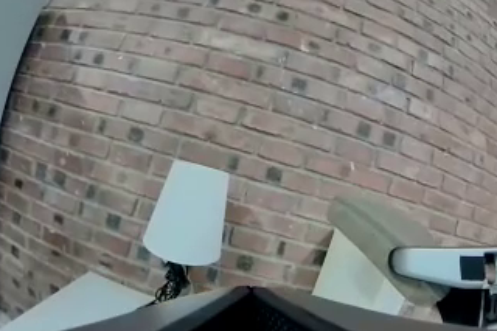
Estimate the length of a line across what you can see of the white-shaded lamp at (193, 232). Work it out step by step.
Actual size ≈ 13.9 cm
Edge pixels: (148, 227), (220, 235)
Apparent size = √((220 - 148)² + (235 - 227)²) = 72 px
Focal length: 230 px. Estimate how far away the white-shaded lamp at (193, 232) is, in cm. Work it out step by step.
Depth = focal length · actual size / apparent size = 230 · 13.9 / 72 = 44.4 cm
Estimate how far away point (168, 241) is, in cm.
39.7
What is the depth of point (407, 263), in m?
0.180
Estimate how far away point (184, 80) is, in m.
0.573
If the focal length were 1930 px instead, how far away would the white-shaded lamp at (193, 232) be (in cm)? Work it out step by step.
Depth = focal length · actual size / apparent size = 1930 · 13.9 / 72 = 372.6 cm
